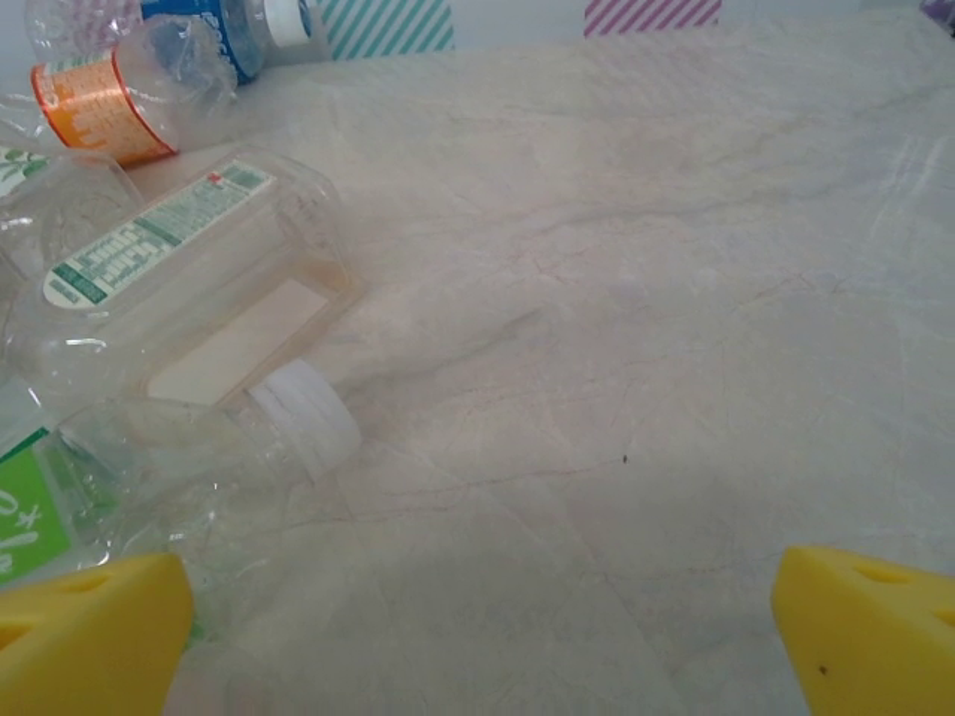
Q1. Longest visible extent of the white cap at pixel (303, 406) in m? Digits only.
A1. 0.032

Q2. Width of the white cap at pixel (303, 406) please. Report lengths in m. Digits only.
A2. 0.018

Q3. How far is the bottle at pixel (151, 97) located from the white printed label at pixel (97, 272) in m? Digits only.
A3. 0.165

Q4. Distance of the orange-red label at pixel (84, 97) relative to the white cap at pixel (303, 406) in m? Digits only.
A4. 0.236

